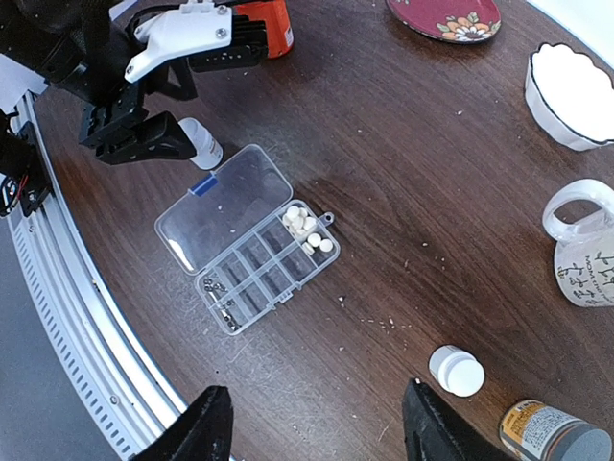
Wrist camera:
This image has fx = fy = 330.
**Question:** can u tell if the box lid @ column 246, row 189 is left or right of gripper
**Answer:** left

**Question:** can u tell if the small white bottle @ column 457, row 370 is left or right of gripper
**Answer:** right

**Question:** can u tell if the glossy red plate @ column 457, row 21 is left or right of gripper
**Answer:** right

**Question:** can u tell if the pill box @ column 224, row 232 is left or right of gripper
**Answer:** left

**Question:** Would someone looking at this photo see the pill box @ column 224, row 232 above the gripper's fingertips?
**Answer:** yes

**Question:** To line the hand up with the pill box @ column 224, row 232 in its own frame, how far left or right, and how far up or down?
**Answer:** 8.7 cm to the left and 4.2 cm down

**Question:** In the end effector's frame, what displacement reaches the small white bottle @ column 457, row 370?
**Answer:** 10.1 cm to the right, 8.6 cm down and 8.1 cm forward

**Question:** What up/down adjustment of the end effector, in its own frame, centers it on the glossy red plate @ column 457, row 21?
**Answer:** 19.7 cm up

